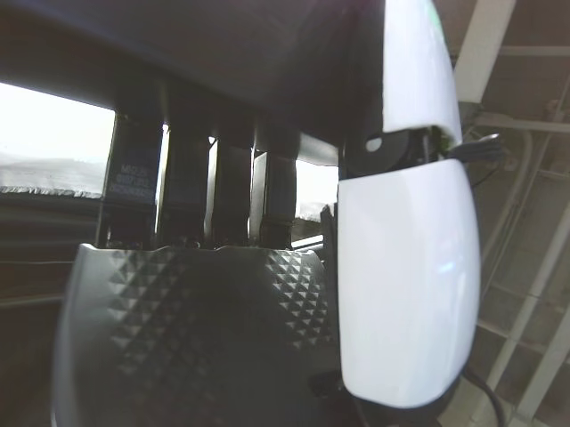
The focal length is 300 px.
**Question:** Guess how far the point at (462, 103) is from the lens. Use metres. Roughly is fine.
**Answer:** 1.72

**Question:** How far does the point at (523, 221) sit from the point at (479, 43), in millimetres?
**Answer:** 1200

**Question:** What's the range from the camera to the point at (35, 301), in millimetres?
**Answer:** 435

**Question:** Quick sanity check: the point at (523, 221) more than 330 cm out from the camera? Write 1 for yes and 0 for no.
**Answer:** 0

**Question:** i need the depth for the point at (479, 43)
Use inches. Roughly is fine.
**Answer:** 66

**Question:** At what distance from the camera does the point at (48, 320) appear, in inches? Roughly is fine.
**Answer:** 18

